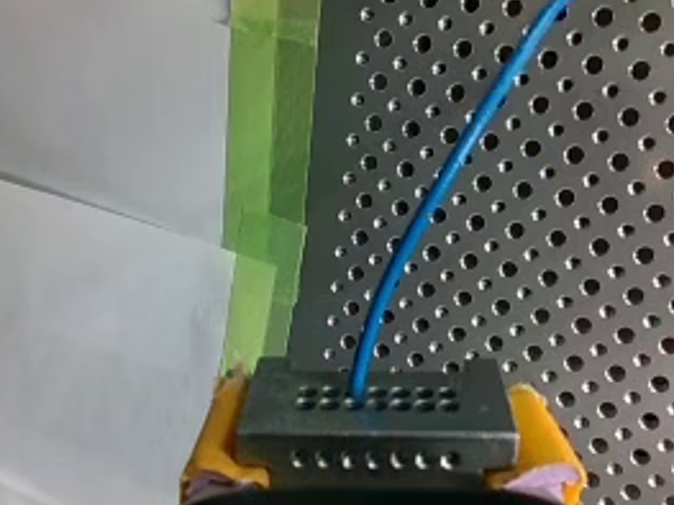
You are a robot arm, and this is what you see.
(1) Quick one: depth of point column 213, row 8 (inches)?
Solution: Approx. 16 inches.
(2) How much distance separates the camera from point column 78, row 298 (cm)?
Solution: Approx. 51 centimeters.
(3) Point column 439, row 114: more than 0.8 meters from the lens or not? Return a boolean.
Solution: False
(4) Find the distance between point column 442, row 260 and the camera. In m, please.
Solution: Approx. 0.39 meters.
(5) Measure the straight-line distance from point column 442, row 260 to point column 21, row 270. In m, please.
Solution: Approx. 0.29 meters.
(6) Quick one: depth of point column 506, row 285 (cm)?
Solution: Approx. 38 centimeters.
